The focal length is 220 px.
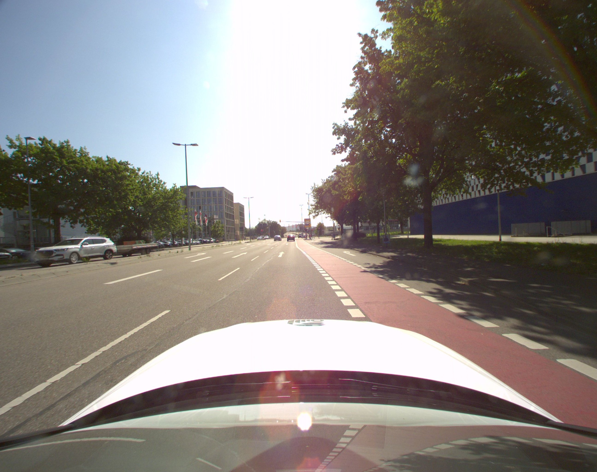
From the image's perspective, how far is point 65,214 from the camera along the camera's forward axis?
21509mm

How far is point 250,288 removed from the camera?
642 cm

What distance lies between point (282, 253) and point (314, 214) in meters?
30.8

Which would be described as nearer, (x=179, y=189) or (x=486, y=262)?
(x=486, y=262)

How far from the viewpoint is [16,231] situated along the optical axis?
34952 millimetres

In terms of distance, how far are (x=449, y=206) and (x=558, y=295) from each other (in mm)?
34132

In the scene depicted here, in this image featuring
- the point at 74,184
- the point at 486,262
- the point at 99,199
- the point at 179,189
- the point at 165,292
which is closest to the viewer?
the point at 165,292

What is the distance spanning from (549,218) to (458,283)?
23.1m

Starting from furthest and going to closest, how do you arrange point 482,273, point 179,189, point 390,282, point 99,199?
1. point 179,189
2. point 99,199
3. point 482,273
4. point 390,282

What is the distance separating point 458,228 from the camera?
106 feet

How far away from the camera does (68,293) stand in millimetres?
6271

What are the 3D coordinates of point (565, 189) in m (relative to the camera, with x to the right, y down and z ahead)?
(22.78, -3.89, 19.33)

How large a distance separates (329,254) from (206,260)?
8.84 meters

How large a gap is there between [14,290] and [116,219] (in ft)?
89.7

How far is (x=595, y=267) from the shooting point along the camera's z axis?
23.1ft

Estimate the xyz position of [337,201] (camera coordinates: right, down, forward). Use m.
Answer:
(4.88, -4.65, 31.23)

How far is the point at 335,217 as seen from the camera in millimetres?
39588

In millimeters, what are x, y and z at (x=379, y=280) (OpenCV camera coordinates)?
(2545, 1480, 7358)

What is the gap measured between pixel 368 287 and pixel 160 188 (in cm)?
3695

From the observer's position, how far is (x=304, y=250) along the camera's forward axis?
22.6m

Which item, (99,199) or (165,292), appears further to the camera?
(99,199)

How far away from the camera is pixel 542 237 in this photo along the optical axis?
17.4m

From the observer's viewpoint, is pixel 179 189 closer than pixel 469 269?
No
